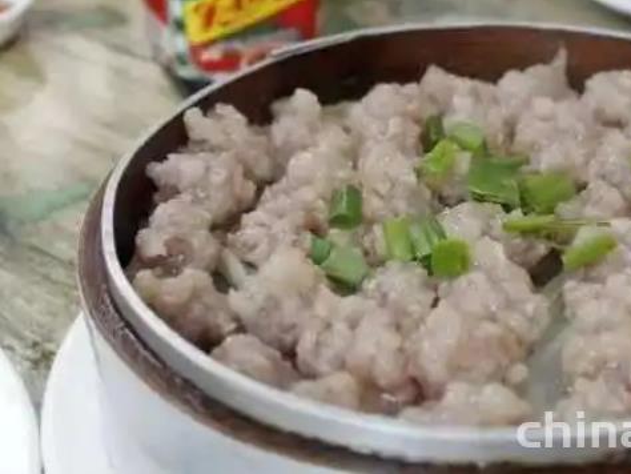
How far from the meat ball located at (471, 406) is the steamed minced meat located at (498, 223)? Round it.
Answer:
9 centimetres
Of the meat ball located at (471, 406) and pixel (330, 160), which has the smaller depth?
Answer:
the meat ball located at (471, 406)
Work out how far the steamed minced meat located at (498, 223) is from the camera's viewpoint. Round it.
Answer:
66 centimetres
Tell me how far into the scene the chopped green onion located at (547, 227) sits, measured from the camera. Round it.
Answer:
66 centimetres
